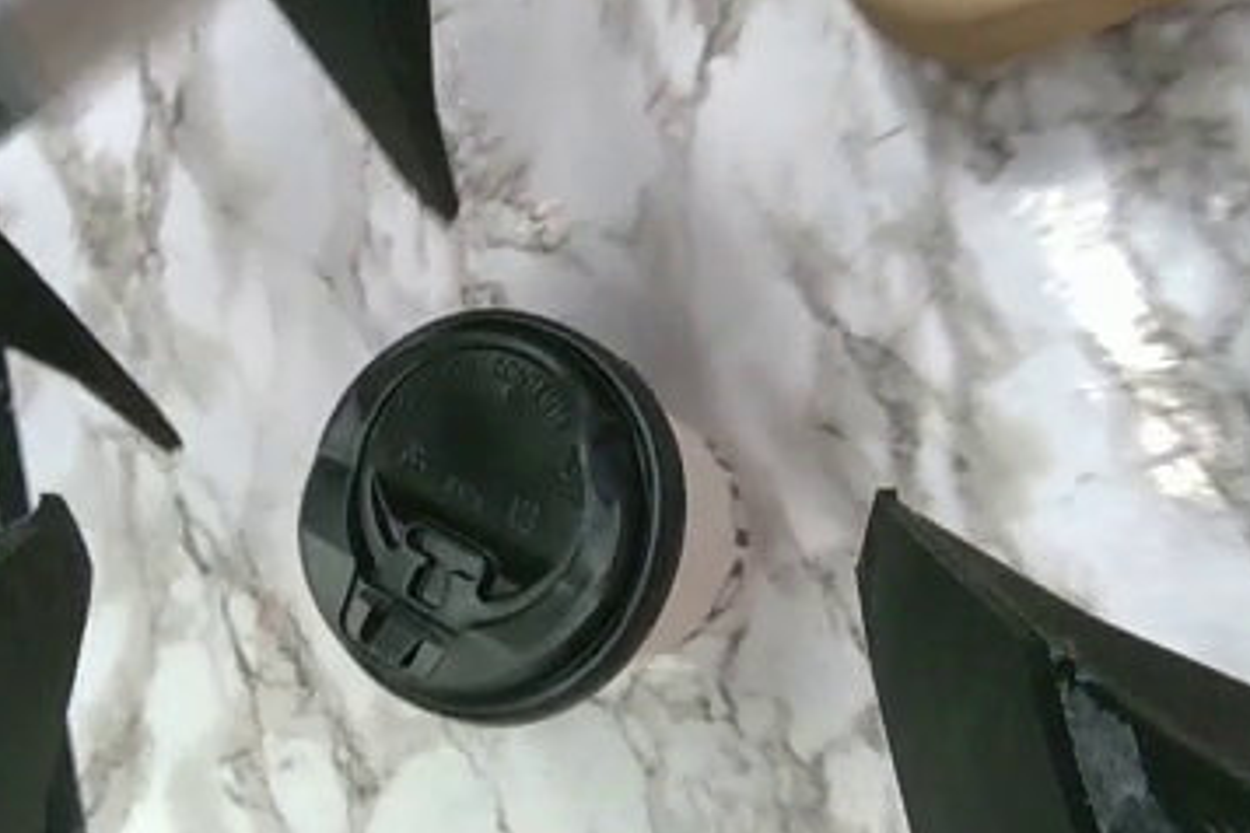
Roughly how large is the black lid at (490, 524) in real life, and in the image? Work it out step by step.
True size: about 8.5 cm
Edge pixels: (419, 705), (568, 331)
Size in pixels = sqrt((568 - 419)^2 + (705 - 331)^2) = 403 px
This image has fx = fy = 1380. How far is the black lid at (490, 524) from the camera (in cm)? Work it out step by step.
Distance from the camera = focal length * true size / size in pixels = 1380 * 8.5 / 403 = 29.1 cm
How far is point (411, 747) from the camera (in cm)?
42.2
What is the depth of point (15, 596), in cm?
13.0
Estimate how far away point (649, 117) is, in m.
0.42
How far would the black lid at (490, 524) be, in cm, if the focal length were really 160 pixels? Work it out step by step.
Distance from the camera = focal length * true size / size in pixels = 160 * 8.5 / 403 = 3.4 cm
